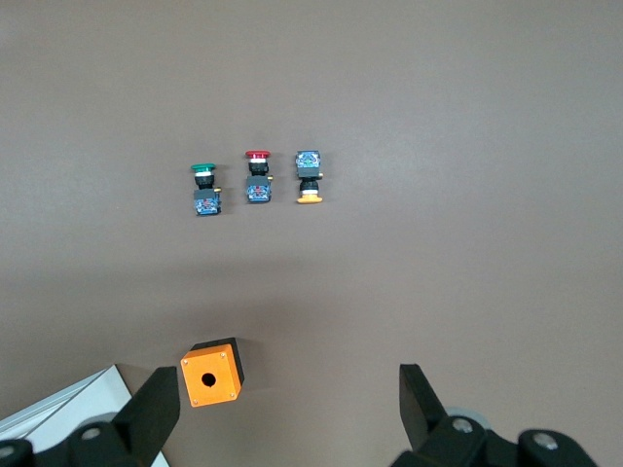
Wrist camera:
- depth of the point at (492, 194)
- approx. 596 mm
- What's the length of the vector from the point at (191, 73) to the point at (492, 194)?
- approx. 511 mm
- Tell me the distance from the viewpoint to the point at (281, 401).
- approx. 637 mm
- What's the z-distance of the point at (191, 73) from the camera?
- approx. 586 mm
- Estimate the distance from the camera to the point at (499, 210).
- approx. 598 mm
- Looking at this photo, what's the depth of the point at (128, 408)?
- approx. 116 mm
